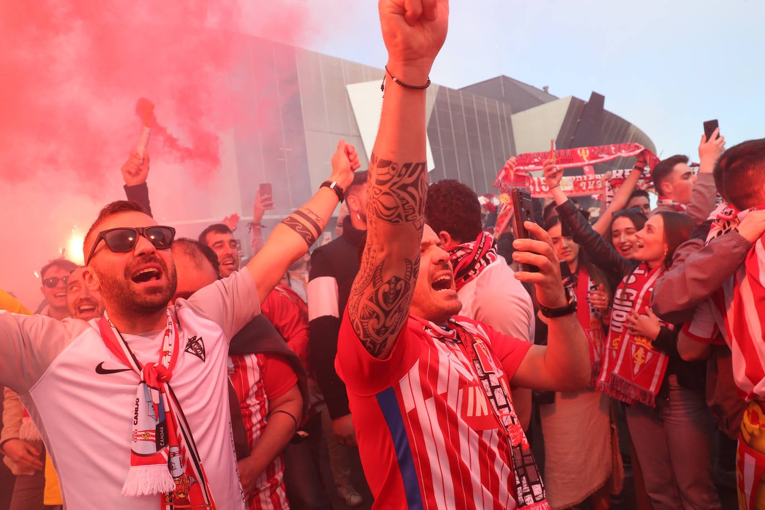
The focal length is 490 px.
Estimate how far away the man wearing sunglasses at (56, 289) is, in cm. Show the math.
Edges: (60, 258), (51, 317)
Actual span ≈ 34.5 cm
Span in the image = sqrt((60 - 51)^2 + (317 - 258)^2) = 60 px
Distance = focal length * actual span / span in the image = 490 * 34.5 / 60 = 281.8 cm
